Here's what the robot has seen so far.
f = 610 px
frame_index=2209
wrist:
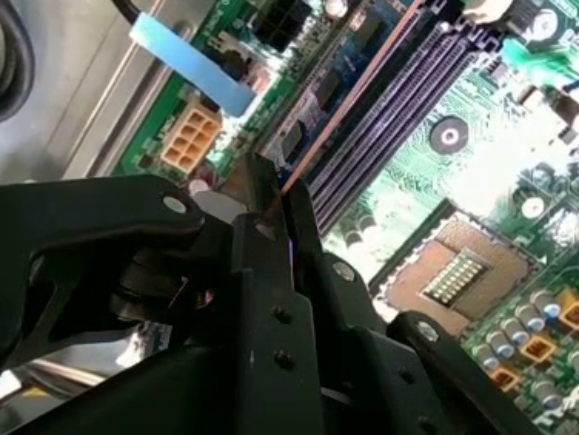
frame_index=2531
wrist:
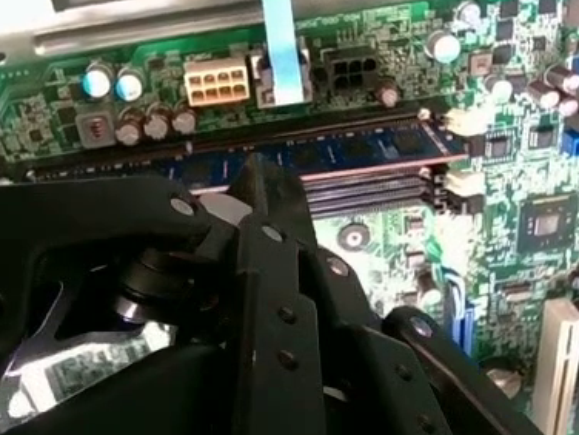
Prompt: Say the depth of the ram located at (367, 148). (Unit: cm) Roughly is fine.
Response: 18 cm

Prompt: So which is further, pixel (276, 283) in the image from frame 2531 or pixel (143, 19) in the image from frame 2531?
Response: pixel (143, 19) in the image from frame 2531

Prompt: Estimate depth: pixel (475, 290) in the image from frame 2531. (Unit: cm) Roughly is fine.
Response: 24 cm

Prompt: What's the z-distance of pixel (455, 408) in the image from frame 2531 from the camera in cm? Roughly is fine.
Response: 11 cm

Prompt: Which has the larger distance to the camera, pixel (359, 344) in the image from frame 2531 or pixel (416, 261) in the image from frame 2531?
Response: pixel (416, 261) in the image from frame 2531

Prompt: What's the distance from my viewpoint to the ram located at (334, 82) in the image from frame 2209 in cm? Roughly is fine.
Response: 17 cm

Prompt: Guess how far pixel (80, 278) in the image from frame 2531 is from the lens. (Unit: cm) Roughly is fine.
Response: 10 cm

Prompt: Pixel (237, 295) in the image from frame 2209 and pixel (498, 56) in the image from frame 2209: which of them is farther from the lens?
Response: pixel (498, 56) in the image from frame 2209

